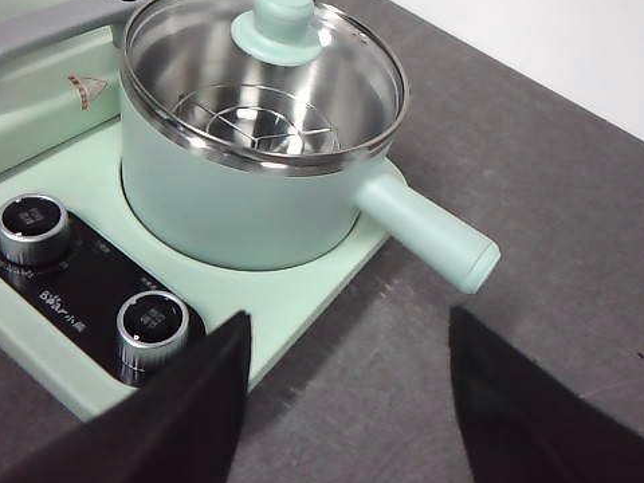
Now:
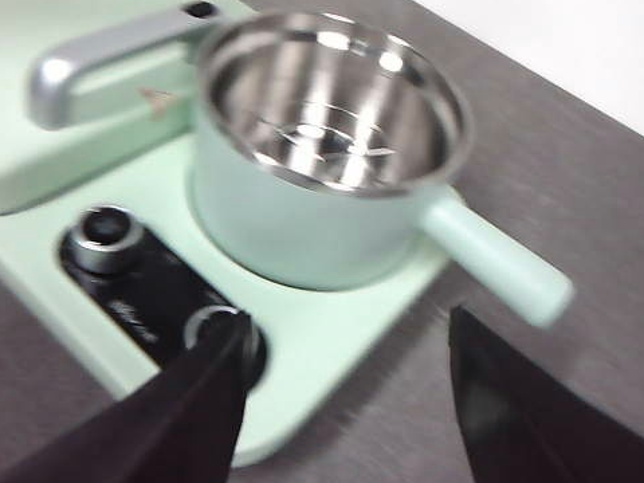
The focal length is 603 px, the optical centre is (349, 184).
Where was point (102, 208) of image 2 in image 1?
[28, 198]
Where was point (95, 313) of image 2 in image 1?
[22, 305]
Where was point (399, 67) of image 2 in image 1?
[329, 45]
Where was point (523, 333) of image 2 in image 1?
[466, 302]
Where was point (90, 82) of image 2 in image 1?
[13, 70]
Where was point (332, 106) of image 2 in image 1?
[267, 88]
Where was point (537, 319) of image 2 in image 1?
[470, 287]
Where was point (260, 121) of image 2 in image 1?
[195, 105]
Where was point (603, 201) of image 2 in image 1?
[543, 172]
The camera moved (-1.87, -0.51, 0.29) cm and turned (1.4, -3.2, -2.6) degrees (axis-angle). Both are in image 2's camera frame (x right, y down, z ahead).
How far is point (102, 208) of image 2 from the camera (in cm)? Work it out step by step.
Same point in image 1: (28, 198)
Lens distortion: small
Without the rotation = (28, 198) rotated by (-1.4, 3.2, 2.6) degrees = (69, 199)
Disparity in x = 69 − 102 = -33 px
Pixels from centre = 69 − 349 = -280 px
Depth = (focal length × move right − pixels from centre × move ahead) / disparity = (603 × (-1.87) − (-280) × 0.29) / (-33) = (-1127.61 − (-81.2)) / (-33) = -1046.41 / (-33) = 31.7 cm
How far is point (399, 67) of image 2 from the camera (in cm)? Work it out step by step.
Same point in image 1: (329, 45)
Lens distortion: small
Without the rotation = (329, 45) rotated by (-1.4, 3.2, 2.6) degrees = (369, 60)
Disparity in x = 369 − 399 = -30 px
Pixels from centre = 369 − 349 = 20 px
Depth = (focal length × move right − pixels from centre × move ahead) / disparity = (603 × (-1.87) − 20 × 0.29) / (-30) = (-1127.61 − 5.8) / (-30) = -1133.41 / (-30) = 37.8 cm
